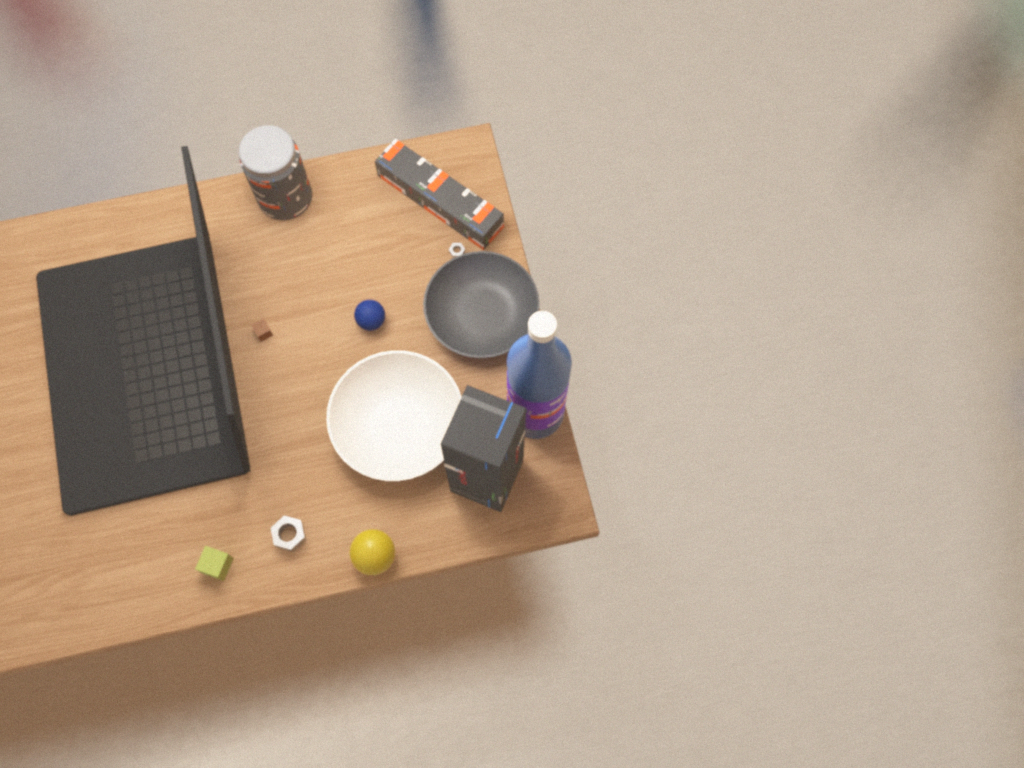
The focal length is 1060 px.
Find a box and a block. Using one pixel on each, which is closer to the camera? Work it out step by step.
Box: pixel (439, 194), depth: about 148.7 cm
Block: pixel (214, 563), depth: about 132.3 cm
Depths: 132.3 < 148.7
Closer to the camera: block
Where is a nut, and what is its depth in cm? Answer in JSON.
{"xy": [281, 527], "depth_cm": 135.6}
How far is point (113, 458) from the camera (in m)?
1.388
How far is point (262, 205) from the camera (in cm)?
148.7
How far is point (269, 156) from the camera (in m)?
1.404
